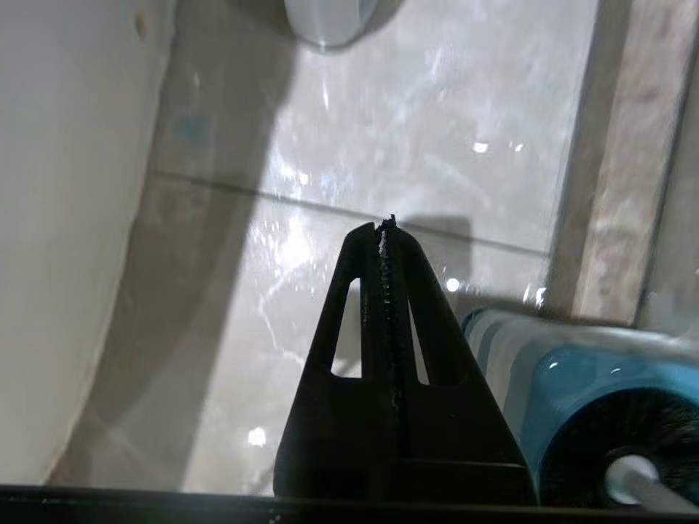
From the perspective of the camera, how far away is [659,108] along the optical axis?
1.041ft

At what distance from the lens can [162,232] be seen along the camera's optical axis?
36.8cm

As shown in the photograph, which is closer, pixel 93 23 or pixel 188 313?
pixel 93 23

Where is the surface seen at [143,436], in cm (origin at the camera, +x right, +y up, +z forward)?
(-16.7, -14.1, 37.2)

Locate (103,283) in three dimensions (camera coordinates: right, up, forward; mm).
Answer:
(-187, -16, 348)

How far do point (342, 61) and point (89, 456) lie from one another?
0.377 m

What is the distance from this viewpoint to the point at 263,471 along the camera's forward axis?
0.373 metres

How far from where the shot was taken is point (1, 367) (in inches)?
10.14

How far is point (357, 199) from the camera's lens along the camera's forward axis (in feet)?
1.205

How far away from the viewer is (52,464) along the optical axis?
0.349m

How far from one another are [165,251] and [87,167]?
0.090 m

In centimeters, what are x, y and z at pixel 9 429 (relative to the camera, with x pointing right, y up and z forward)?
(-19.9, -9.8, 26.4)

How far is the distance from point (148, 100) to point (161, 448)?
275mm

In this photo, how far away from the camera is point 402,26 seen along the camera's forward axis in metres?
0.366

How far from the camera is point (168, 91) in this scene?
1.199ft

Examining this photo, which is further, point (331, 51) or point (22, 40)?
point (331, 51)

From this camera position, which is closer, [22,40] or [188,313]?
[22,40]

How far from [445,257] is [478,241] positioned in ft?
0.092

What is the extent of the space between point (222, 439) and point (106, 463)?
98 millimetres

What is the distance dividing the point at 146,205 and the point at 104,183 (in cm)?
4.8

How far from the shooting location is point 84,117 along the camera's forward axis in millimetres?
288
